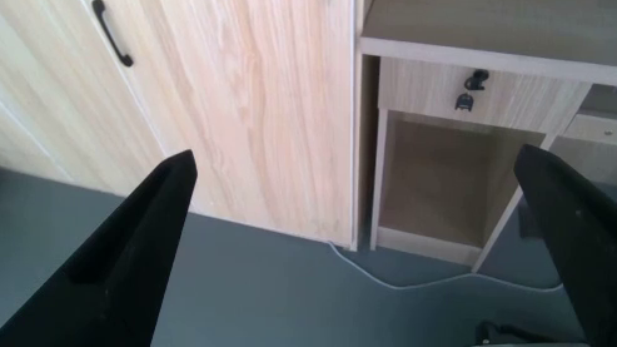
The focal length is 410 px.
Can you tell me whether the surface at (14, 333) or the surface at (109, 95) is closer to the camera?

the surface at (14, 333)

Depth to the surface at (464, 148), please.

roughly 116.2 centimeters

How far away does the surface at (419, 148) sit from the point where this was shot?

roughly 117.0 centimeters

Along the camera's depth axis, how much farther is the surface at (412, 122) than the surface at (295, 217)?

roughly 21.0 centimeters

